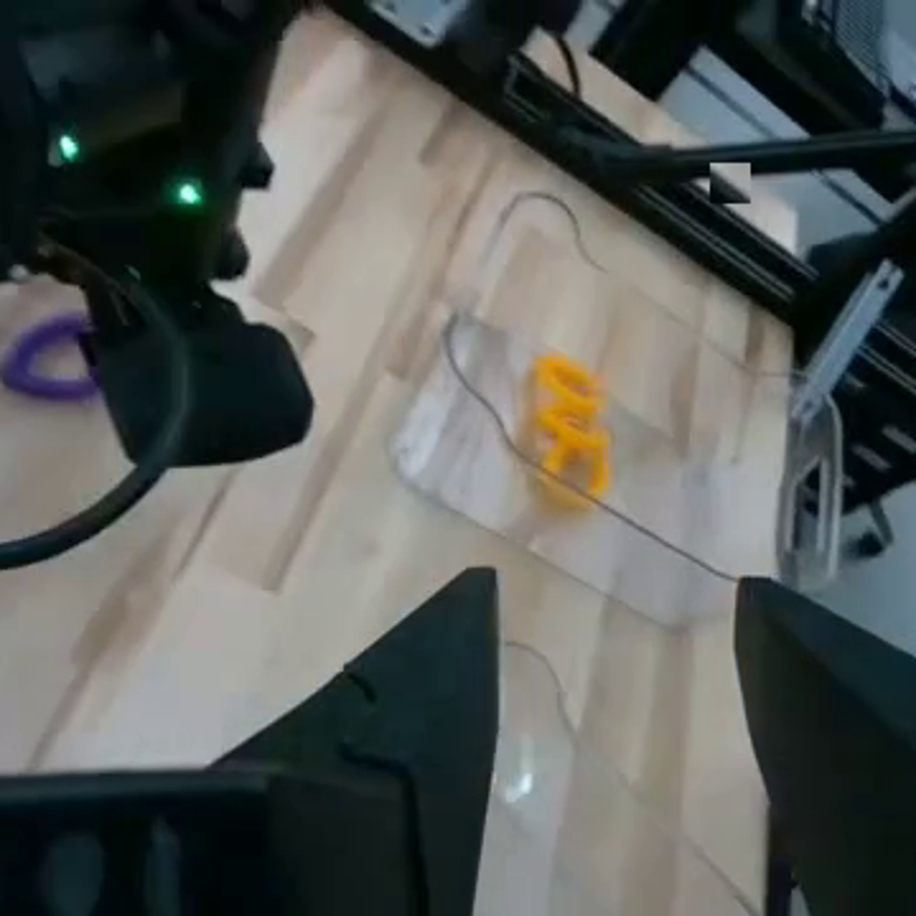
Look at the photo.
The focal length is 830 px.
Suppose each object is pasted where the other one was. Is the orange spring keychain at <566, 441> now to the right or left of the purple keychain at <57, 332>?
left
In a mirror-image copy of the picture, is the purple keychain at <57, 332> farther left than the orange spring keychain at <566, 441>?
no
